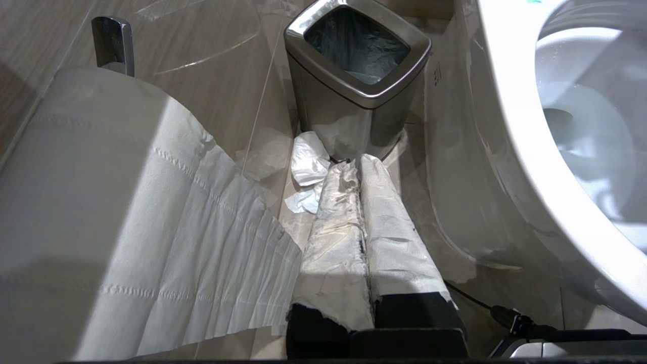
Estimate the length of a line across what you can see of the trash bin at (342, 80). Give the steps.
True span ≈ 22.7 cm
Edge pixels: (292, 80), (421, 80)
Span in pixels = 421 - 292 = 129 px
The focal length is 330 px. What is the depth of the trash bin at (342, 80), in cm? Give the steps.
Depth = focal length × true span / span in pixels = 330 × 22.7 / 129 = 58.1 cm
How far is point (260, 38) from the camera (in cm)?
47.7
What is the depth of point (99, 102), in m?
0.102
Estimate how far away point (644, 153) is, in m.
0.471
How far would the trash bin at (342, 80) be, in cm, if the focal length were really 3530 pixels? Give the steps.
Depth = focal length × true span / span in pixels = 3530 × 22.7 / 129 = 621.2 cm
